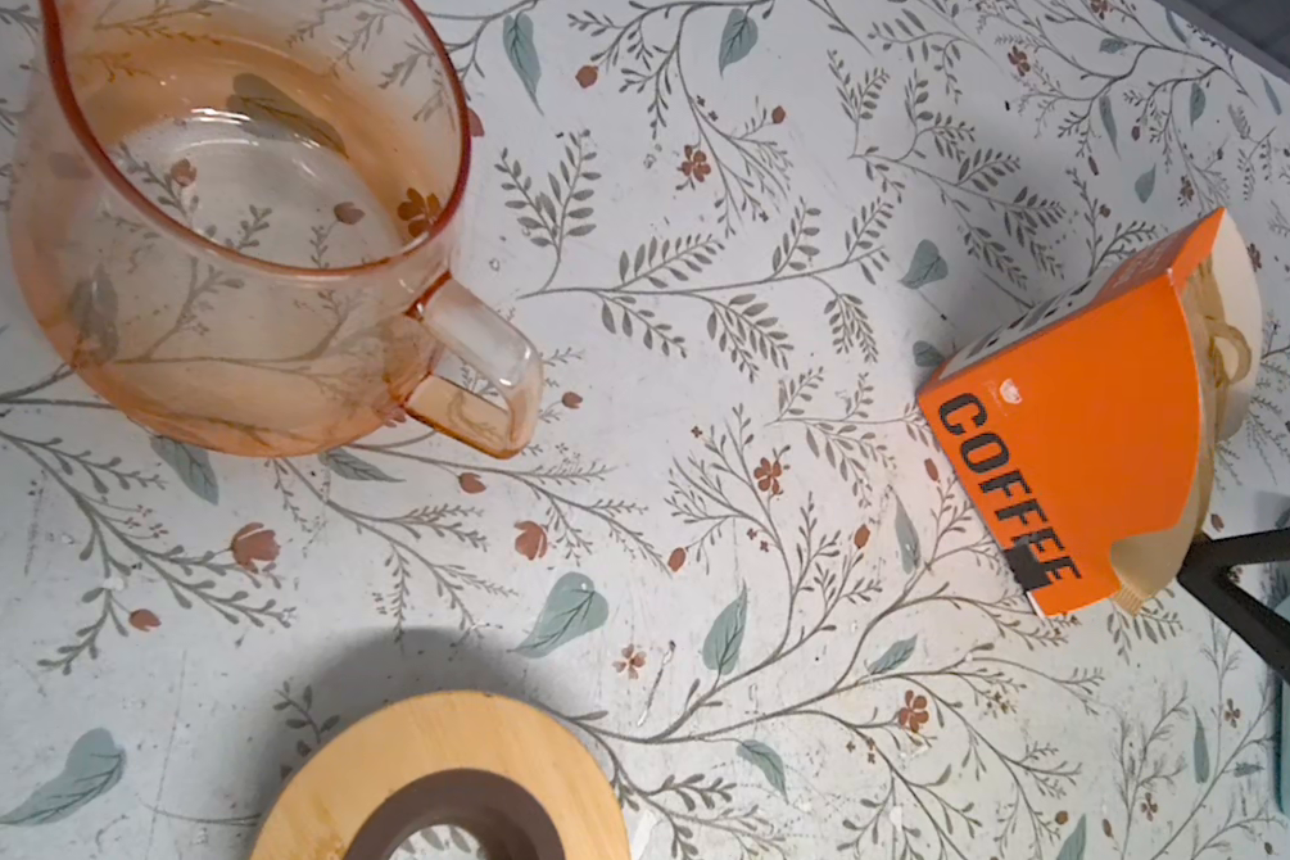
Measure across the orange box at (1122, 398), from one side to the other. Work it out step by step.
Actual span ≈ 9.2 cm
Edges: (1067, 297), (1194, 531)
Span in pixels = √((1194 − 1067)² + (531 − 297)²) = 266 px
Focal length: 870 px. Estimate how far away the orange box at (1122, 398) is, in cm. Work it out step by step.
Depth = focal length × actual span / span in pixels = 870 × 9.2 / 266 = 30.1 cm
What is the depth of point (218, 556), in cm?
23.0
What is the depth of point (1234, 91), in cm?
55.5
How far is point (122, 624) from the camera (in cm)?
21.7
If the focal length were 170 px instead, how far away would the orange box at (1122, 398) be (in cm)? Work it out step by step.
Depth = focal length × actual span / span in pixels = 170 × 9.2 / 266 = 5.9 cm
